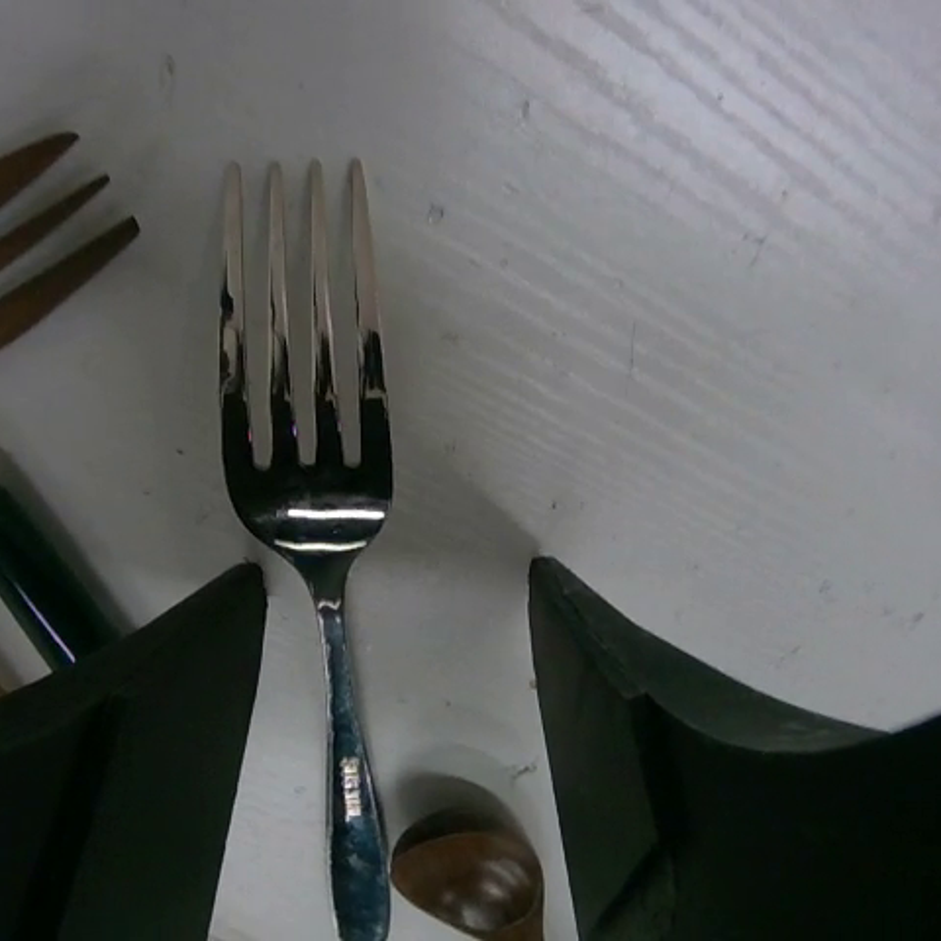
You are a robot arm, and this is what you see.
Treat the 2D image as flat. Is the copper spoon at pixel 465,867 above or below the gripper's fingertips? below
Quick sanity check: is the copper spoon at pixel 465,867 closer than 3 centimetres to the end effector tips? no
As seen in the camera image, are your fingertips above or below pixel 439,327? below
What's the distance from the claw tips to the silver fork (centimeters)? 2.4 centimetres
